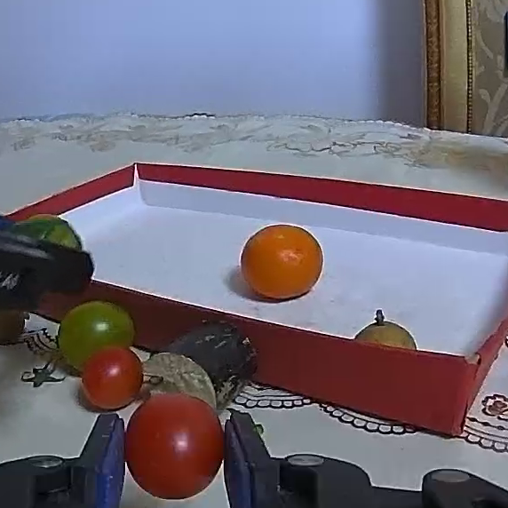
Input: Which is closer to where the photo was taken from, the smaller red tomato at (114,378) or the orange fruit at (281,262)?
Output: The smaller red tomato
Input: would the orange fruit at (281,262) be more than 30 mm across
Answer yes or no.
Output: Yes
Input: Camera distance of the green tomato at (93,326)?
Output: 300 mm
